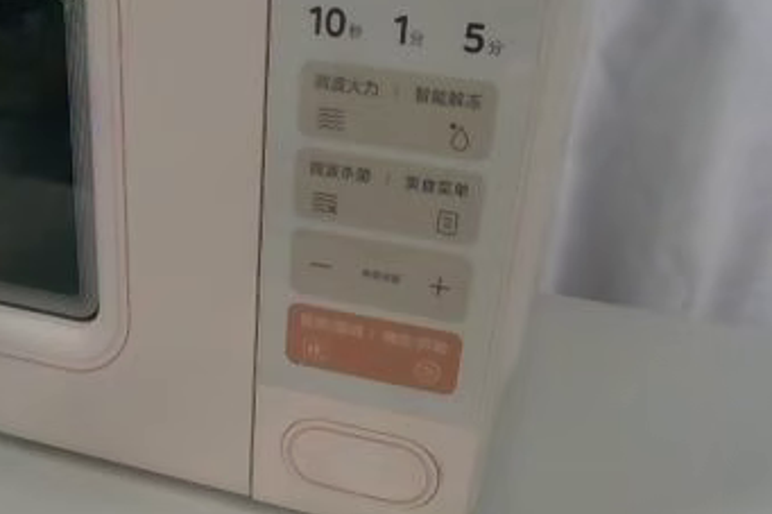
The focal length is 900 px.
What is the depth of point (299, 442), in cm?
31.8
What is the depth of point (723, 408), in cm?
44.6
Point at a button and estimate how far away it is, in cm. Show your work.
Pixel: (336, 458)
Edge pixels: (285, 444), (439, 480)
Span in the image = √((439 − 285)² + (480 − 444)²) = 158 px
Physical span ≈ 5.6 cm
Depth = focal length × physical span / span in the image = 900 × 5.6 / 158 = 31.9 cm
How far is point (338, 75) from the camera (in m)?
0.259
